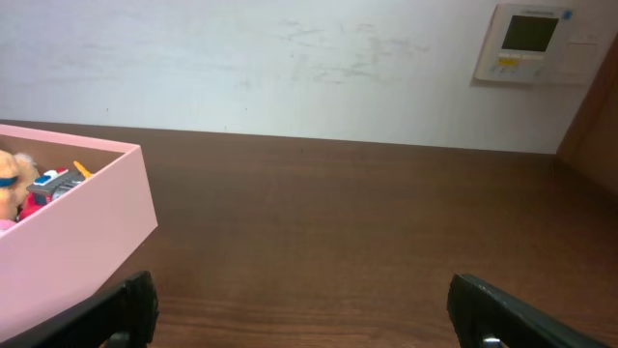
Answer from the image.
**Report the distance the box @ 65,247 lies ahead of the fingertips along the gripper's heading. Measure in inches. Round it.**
5 in

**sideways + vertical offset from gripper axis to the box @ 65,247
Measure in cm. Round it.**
left by 19 cm; down by 8 cm

